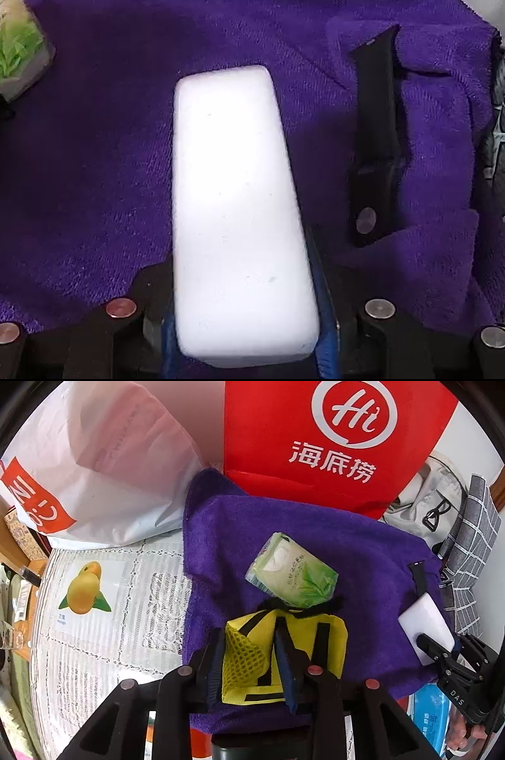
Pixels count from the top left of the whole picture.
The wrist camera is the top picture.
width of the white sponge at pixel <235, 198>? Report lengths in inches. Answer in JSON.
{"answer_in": 1.2}
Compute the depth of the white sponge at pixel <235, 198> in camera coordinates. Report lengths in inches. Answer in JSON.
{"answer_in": 3.7}
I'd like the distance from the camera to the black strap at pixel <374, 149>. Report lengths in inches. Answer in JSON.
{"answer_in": 6.0}
